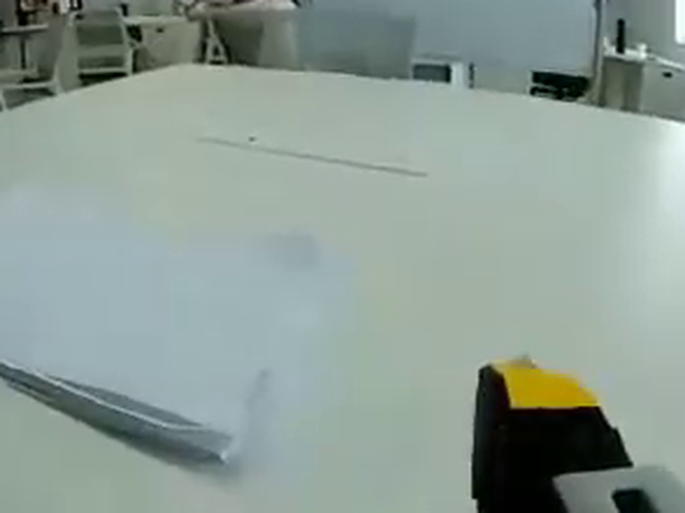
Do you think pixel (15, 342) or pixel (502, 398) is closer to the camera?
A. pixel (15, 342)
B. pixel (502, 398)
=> B. pixel (502, 398)
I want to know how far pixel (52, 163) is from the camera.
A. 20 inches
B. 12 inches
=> A. 20 inches
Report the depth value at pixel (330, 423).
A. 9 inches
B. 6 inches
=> A. 9 inches
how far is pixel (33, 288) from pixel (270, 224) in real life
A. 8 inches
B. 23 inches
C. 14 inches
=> A. 8 inches
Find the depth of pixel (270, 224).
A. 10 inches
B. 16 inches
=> B. 16 inches
